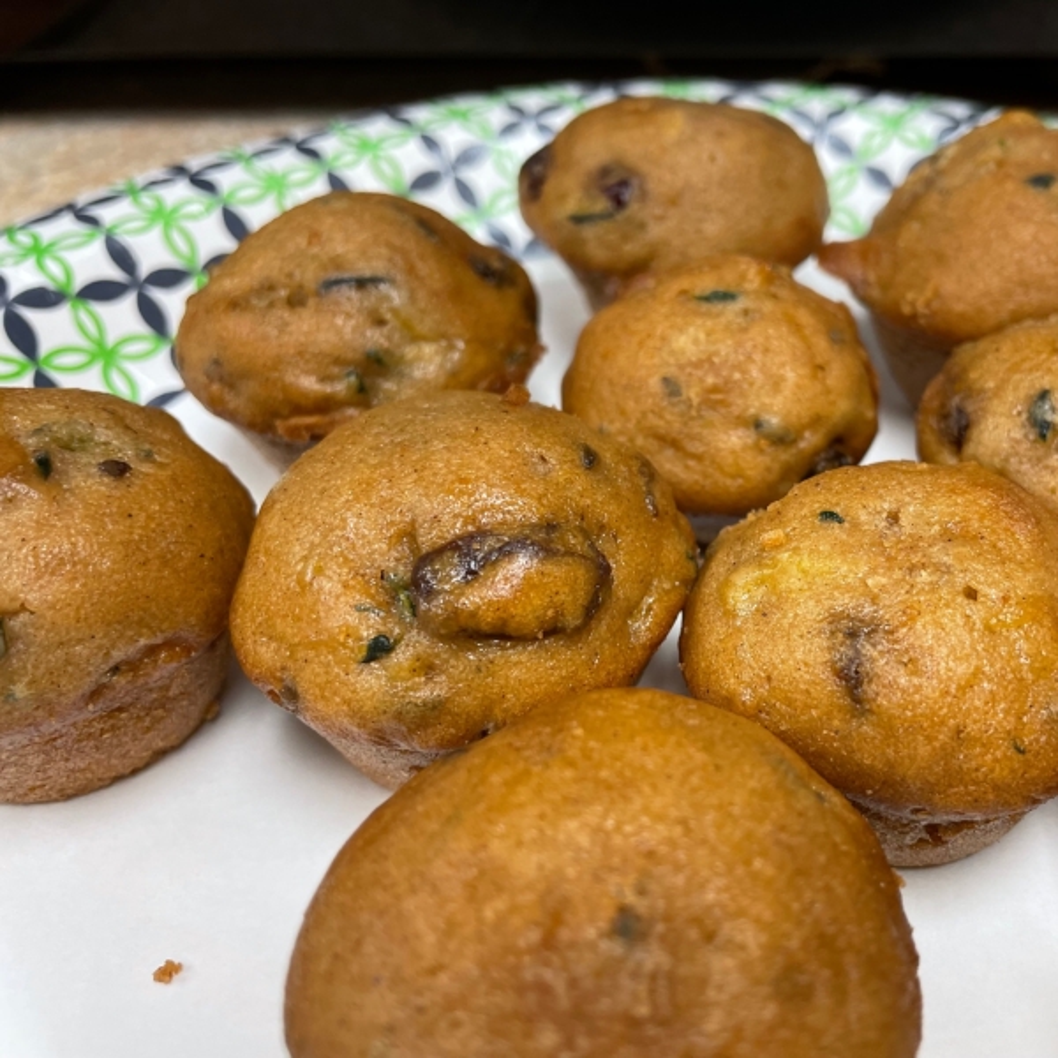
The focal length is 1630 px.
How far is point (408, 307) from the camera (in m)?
0.20
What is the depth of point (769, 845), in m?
0.14
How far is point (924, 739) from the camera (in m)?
0.16
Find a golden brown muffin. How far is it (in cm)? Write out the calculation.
Location: (454, 573)
Edge pixels: (235, 644), (676, 510)
Span in pixels = √((676 − 235)² + (644 − 510)²) = 461 px
Actual span ≈ 4.7 cm
Depth = focal length × actual span / span in pixels = 1630 × 4.7 / 461 = 16.6 cm
